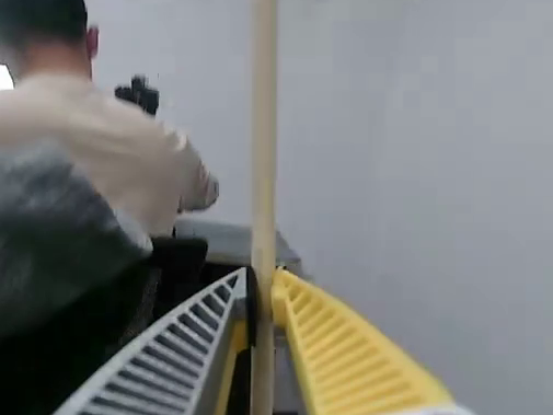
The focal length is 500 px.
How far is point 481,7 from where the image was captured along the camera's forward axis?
1151 mm

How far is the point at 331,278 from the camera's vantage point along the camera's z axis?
1.69 metres

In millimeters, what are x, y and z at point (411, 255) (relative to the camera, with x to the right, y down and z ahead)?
(353, 126, 1301)

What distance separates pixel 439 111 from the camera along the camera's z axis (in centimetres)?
124.8

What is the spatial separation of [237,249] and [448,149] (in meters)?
0.67

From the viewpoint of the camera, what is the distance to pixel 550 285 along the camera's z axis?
879 mm

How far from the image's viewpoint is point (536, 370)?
892 millimetres

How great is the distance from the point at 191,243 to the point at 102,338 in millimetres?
142

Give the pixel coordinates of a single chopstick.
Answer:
[264, 119]

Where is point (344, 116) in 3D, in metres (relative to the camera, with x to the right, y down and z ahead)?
(0.232, -0.310, 1.682)

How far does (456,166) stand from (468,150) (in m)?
0.05

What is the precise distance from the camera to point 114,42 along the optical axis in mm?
1805

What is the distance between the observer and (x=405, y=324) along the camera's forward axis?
1.30m

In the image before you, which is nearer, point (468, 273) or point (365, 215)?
point (468, 273)

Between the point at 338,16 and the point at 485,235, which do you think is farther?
the point at 338,16

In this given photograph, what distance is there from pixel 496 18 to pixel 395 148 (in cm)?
43.9

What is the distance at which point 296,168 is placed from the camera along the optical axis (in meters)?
1.97

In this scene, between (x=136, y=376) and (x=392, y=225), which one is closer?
(x=136, y=376)
